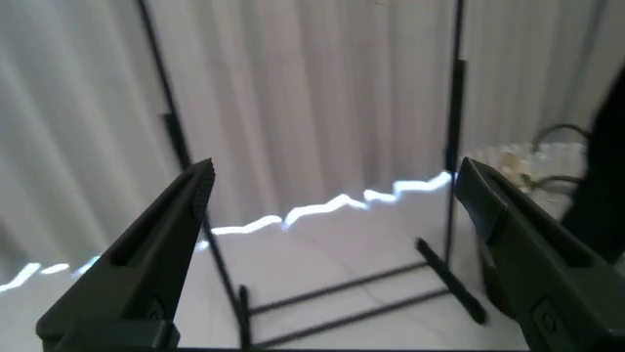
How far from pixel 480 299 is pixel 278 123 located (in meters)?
1.00

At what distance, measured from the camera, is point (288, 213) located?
1.54 metres

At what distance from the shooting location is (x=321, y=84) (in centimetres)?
133.5

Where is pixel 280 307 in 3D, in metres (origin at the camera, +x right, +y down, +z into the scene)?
(-0.104, 0.454, 1.110)

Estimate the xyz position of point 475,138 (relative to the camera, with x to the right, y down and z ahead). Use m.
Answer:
(0.844, -0.200, 1.624)

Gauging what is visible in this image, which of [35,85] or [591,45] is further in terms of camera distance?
[591,45]

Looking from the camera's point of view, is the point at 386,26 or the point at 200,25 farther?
the point at 386,26

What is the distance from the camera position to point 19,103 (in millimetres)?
1107

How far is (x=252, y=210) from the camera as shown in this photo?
1.51m

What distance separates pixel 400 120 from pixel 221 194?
894 mm

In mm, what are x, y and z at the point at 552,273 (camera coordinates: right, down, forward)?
(107, 42, 139)

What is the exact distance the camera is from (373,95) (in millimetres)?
1402

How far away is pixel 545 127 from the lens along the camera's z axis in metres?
1.69

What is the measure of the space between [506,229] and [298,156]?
1301 millimetres

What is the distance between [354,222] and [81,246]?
121.1cm

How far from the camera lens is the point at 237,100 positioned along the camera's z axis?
1.28m

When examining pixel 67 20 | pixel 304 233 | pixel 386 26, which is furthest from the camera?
pixel 304 233

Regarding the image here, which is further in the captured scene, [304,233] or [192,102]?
[304,233]

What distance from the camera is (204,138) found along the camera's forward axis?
1.32 m

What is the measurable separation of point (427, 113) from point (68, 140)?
151.3 cm

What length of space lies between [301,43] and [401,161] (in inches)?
29.30

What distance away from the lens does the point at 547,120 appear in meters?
1.67

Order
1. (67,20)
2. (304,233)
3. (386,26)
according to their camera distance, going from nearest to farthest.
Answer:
(67,20) → (386,26) → (304,233)
